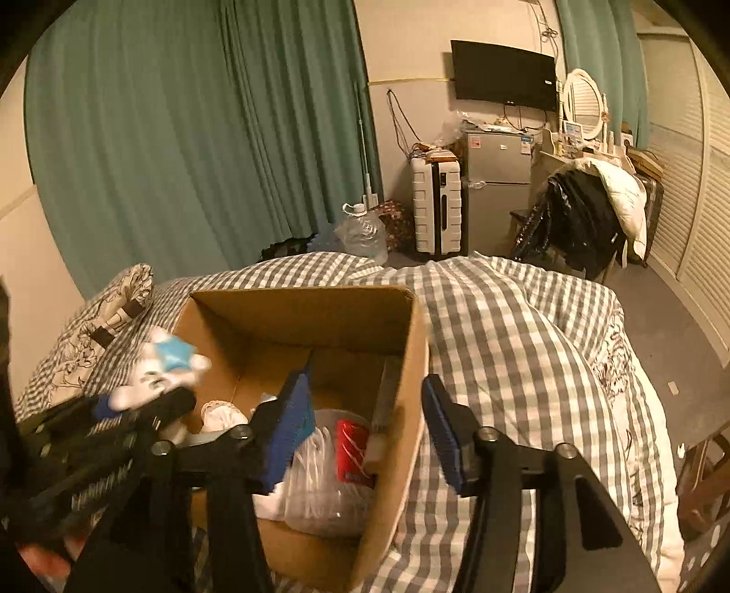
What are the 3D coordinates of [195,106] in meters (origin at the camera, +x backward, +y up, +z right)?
(-1.077, 1.130, -0.958)

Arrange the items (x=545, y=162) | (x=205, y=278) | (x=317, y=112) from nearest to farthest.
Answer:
(x=205, y=278), (x=545, y=162), (x=317, y=112)

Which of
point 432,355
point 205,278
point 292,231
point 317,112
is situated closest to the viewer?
point 432,355

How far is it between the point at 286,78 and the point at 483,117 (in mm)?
1353

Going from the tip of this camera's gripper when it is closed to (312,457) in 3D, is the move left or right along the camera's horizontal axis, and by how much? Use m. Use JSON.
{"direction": "left", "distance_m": 0.037}

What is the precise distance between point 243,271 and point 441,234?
1378 mm

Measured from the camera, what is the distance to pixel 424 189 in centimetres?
141.0

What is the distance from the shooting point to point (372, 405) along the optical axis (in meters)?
0.23

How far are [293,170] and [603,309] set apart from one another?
6.699 ft

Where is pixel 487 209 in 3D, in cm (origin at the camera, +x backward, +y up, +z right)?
(-146.1, 56.2, 71.9)

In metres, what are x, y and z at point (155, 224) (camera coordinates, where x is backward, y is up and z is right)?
(-0.977, 0.368, -0.943)

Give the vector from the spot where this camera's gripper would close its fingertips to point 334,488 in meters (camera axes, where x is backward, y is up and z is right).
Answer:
(-0.016, -0.074, -0.019)

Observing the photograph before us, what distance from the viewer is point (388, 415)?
0.19 meters

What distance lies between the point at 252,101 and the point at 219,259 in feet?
3.92

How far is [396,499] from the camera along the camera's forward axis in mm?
130

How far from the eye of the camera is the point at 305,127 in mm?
1642

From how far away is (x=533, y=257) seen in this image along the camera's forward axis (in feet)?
3.05

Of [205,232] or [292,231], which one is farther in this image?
[292,231]

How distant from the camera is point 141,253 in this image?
91.6 centimetres

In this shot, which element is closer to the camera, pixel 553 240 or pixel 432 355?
pixel 432 355

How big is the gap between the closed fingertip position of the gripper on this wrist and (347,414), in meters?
0.08

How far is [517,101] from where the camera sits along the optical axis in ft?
4.08

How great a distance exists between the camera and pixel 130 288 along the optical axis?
411 millimetres

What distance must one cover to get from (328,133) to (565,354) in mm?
1984

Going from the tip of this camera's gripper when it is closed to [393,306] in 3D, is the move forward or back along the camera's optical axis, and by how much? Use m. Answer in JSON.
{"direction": "forward", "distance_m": 0.050}

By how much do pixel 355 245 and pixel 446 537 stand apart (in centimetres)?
137.6

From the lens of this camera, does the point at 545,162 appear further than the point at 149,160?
Yes
